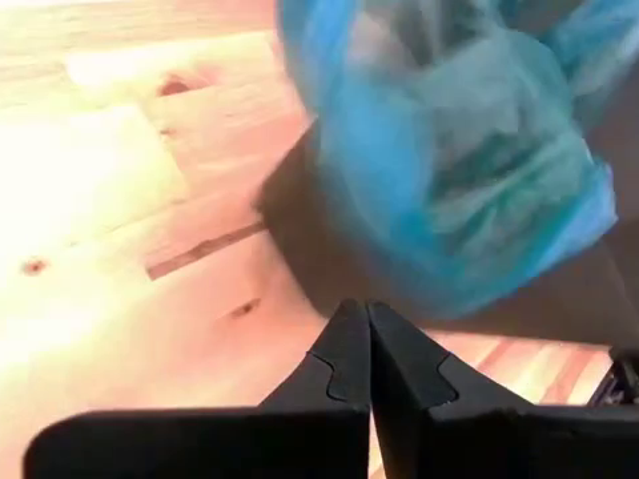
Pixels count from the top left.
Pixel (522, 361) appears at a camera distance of 49.8 cm.
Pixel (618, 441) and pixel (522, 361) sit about 52.5 cm from each other.
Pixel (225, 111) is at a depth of 38.2 cm.
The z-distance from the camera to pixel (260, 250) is 36.3 cm.
